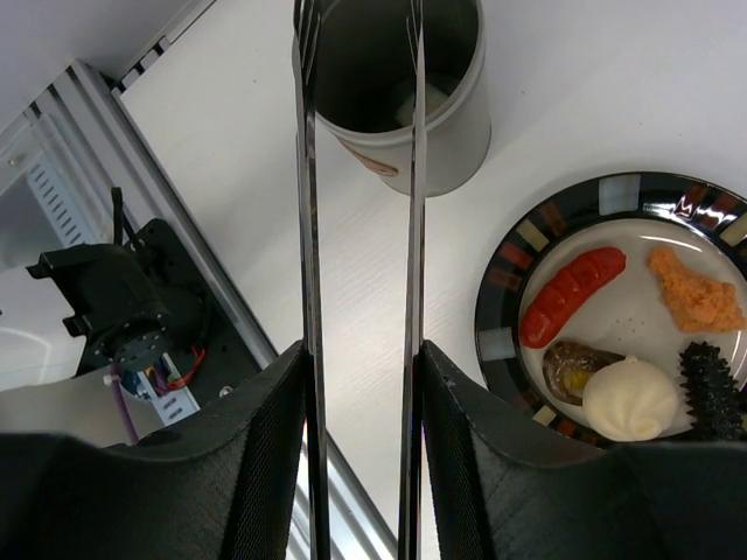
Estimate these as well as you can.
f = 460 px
- Estimate the offset from the camera to the red sausage in mm, expressed along x right, y up, z forward.
= (159, 11, 321)
